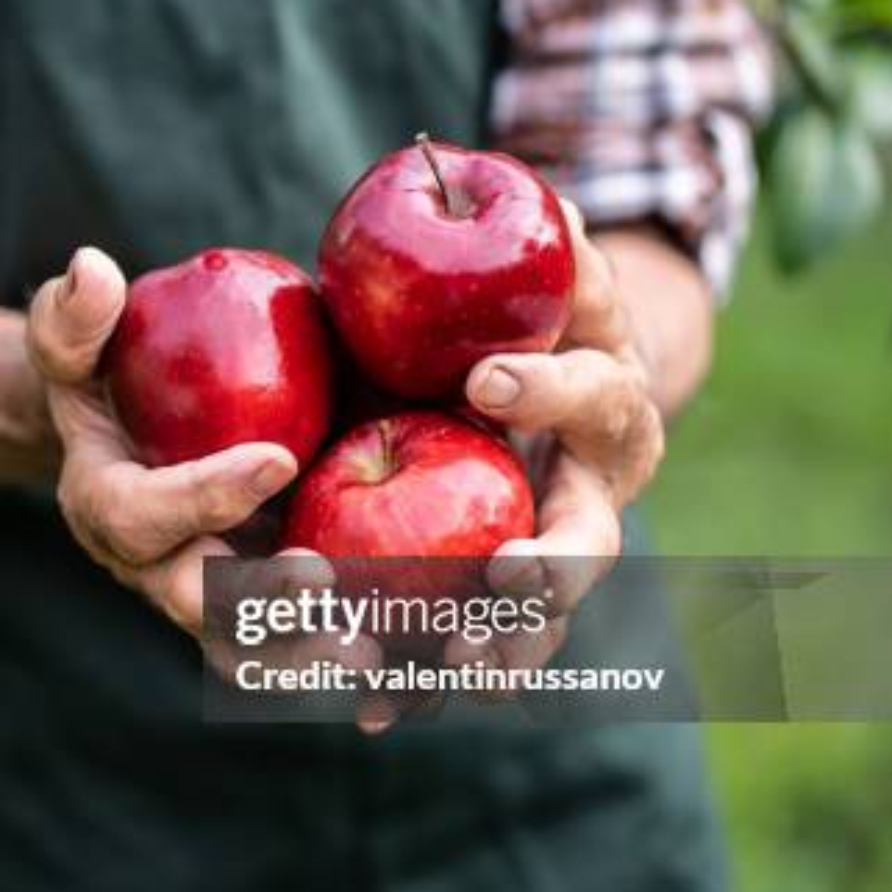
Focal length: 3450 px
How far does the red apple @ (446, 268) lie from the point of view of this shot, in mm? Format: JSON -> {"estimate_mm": 986}
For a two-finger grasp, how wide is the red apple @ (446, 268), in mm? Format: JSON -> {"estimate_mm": 74}
